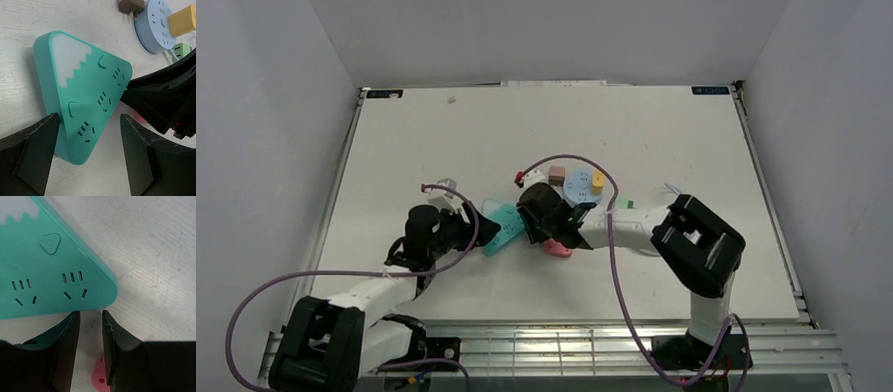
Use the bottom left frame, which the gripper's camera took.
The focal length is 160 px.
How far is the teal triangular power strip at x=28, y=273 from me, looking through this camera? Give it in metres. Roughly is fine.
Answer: Roughly 0.12 metres from the viewpoint.
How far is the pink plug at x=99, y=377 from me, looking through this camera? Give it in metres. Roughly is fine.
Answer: Roughly 0.15 metres from the viewpoint.
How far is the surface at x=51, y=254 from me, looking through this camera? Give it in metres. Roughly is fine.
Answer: Roughly 0.12 metres from the viewpoint.
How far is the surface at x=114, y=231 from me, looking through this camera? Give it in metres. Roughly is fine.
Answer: Roughly 0.15 metres from the viewpoint.
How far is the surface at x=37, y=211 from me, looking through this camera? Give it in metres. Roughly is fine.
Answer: Roughly 0.11 metres from the viewpoint.
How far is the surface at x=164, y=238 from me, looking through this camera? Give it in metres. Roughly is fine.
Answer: Roughly 0.15 metres from the viewpoint.
